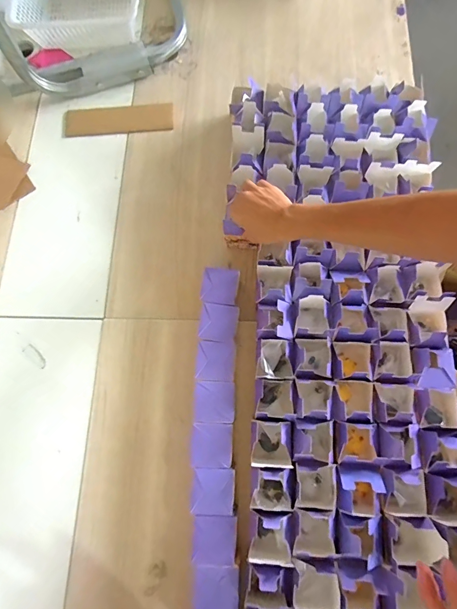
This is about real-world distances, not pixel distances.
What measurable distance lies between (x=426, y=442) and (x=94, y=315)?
582 mm

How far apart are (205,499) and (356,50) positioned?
92.7 centimetres

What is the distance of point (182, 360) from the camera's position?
65.4 cm

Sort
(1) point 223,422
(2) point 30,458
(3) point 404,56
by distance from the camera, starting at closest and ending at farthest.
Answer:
(1) point 223,422 → (2) point 30,458 → (3) point 404,56

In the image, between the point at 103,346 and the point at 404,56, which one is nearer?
the point at 103,346

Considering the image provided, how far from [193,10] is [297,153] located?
1.584ft

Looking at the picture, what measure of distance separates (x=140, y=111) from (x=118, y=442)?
650mm

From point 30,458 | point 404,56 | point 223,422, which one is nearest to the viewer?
point 223,422

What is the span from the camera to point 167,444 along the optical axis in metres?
0.626

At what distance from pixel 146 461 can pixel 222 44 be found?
85.4 centimetres

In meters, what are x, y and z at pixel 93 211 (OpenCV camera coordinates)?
(-0.264, -0.185, 0.738)

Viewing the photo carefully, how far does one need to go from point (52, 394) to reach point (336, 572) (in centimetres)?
50.8

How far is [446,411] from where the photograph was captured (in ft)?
1.863

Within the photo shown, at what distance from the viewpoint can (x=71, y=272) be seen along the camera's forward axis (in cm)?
70.8

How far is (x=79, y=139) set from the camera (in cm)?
77.8

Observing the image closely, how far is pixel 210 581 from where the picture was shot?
1.715 feet

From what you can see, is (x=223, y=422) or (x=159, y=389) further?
(x=159, y=389)

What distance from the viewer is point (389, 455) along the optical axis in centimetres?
51.7

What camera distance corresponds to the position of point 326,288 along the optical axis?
57.7 cm

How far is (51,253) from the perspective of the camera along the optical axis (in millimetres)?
719

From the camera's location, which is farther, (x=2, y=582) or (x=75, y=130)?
(x=75, y=130)

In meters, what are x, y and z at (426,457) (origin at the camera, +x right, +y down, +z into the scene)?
(0.291, 0.224, 0.537)

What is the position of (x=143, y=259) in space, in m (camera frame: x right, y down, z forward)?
(-0.155, -0.084, 0.692)
